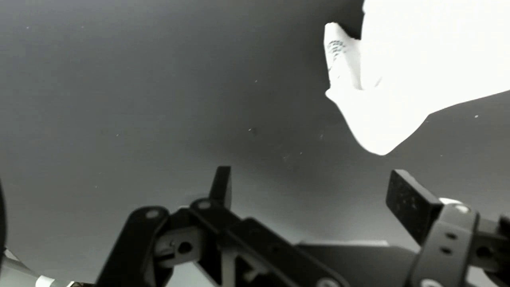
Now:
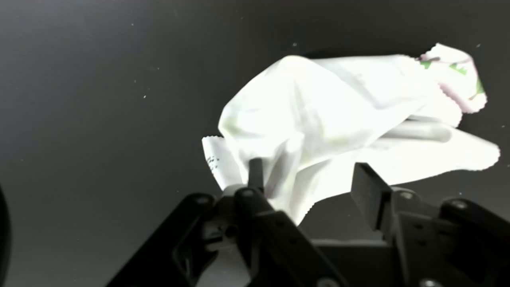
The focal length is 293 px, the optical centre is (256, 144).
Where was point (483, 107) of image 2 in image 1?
out of view
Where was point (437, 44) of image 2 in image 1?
out of view
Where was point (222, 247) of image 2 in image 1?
on the gripper
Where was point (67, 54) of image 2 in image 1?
out of view
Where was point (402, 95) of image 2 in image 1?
out of view
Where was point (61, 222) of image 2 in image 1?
[107, 110]
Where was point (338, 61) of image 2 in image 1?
out of view
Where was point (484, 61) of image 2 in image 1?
out of view
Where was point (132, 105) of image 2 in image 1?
out of view
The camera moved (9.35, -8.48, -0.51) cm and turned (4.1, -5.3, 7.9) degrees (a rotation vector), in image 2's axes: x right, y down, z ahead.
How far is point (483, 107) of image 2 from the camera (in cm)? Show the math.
Same point in image 1: out of view, so can't triangulate
Estimated depth ≈ 18.4 cm
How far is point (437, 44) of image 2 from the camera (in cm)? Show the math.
Same point in image 1: out of view, so can't triangulate
Estimated depth ≈ 17.0 cm
